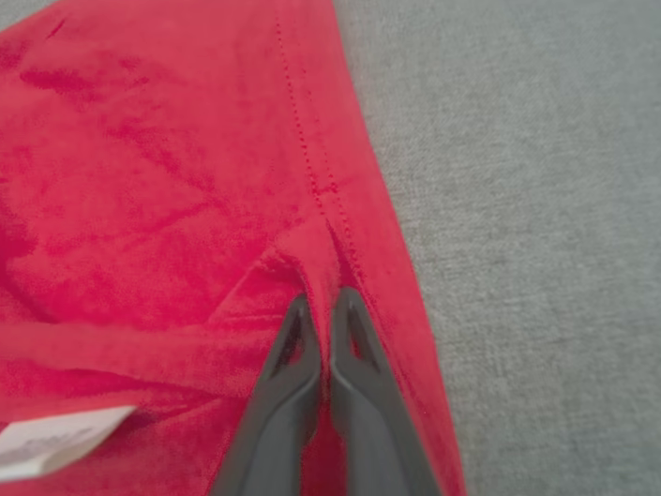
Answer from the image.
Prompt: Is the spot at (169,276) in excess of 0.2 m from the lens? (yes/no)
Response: no

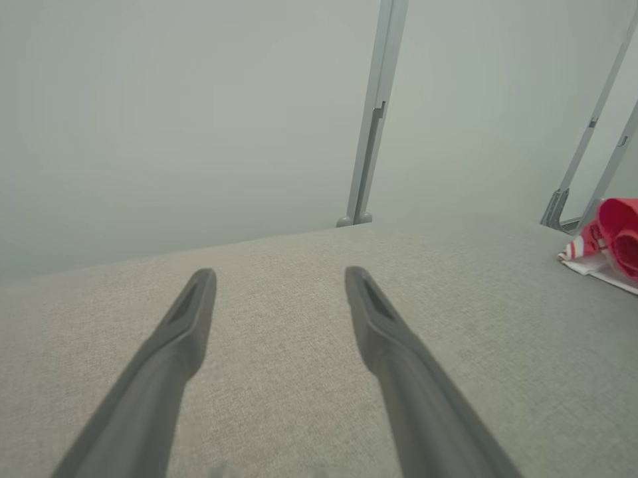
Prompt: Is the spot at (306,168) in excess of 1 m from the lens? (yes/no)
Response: no

